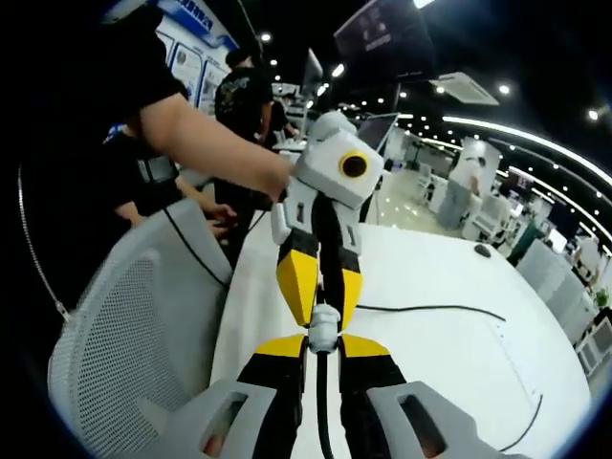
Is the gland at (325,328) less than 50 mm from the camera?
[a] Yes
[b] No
b
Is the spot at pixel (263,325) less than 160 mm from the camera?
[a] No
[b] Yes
a
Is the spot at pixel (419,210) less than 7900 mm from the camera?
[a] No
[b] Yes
b
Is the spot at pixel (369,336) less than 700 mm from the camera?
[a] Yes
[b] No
a
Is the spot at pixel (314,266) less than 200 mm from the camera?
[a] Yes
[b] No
a
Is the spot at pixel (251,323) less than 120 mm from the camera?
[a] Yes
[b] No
b
